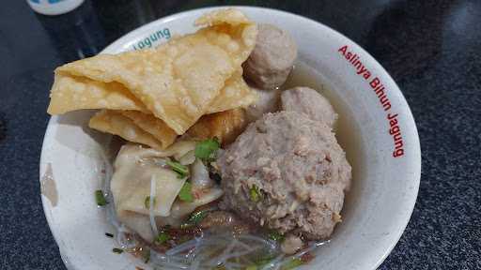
Depth reading at the large meatball at (287, 174) in inches?
12.2 inches
How about the large meatball at (287, 174), does it exceed 3 inches across?
No
